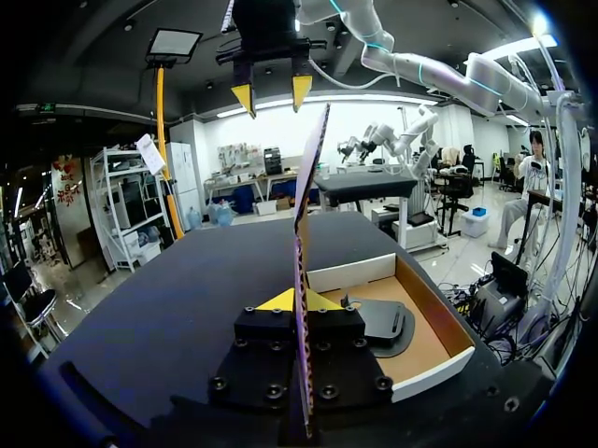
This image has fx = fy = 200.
Which of these is closer to the viewer: point 286,133 or the stand at pixel 383,322? Answer in a sentence. The stand at pixel 383,322 is in front.
How much distance lies between point 372,275 and the stand at pixel 383,322, point to point? Roughly is fine. Tell me briefly. 11 cm or so.
Give the depth of point 350,122 relative to the camera. Roughly is fine. Tell me briefly. Somewhere near 451 cm.
How far does the camera sit from point 392,133? Roughly is fine. Answer in a sentence. I'd estimate 124 cm.
Which one is closer to the lens, point 408,217 or point 316,321, in this image? Answer in a sentence. It's point 316,321.
If you measured straight from point 316,321 to point 392,133 with a ruler, what would you get? Roughly is fine. Tell me briefly. Straight line: 150 cm.
